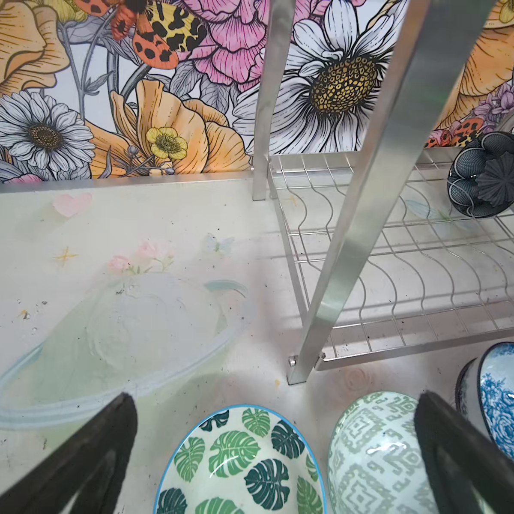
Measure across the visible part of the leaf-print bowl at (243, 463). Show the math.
Physical size ≈ 11.3 cm
Opposite edges: (170, 459), (315, 459)
Size in pixels = 315 - 170 = 145 px
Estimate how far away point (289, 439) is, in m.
0.240
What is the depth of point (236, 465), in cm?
25.7
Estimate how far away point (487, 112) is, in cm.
53.6
